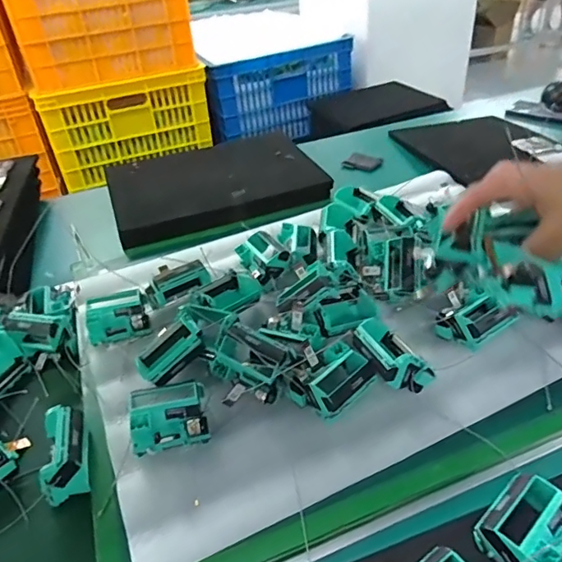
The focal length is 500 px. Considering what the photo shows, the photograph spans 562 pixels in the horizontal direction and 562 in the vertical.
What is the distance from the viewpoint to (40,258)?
31.55 inches

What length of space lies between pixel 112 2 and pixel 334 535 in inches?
54.36

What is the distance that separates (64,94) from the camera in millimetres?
1359

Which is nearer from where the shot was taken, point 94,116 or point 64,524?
point 64,524

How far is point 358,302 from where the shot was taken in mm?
585

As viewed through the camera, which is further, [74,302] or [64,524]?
[74,302]

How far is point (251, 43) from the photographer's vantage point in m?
2.171

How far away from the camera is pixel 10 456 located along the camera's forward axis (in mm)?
469

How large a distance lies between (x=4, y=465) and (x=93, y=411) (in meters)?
0.091

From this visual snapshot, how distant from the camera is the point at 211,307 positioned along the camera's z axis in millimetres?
563

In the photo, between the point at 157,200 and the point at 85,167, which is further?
the point at 85,167

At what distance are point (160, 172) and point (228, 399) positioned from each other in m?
0.550

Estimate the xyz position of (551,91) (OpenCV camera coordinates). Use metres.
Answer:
(0.657, -0.460, 1.213)

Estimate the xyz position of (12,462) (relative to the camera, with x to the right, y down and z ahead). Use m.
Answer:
(-0.259, 0.176, 0.483)

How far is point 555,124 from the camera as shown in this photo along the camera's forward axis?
1.174 m

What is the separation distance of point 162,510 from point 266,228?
15.00 inches

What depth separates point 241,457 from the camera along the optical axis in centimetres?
44.9

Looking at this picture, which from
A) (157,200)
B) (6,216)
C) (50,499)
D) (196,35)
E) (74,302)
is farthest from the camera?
(196,35)

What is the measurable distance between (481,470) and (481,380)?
0.301ft

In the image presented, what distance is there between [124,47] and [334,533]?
136.9 cm

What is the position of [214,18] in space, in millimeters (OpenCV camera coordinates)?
(-277, -1100, 2094)

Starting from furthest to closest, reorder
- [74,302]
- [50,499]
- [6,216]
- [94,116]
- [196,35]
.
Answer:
[196,35], [94,116], [6,216], [74,302], [50,499]

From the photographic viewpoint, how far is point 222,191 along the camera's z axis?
85.3 centimetres
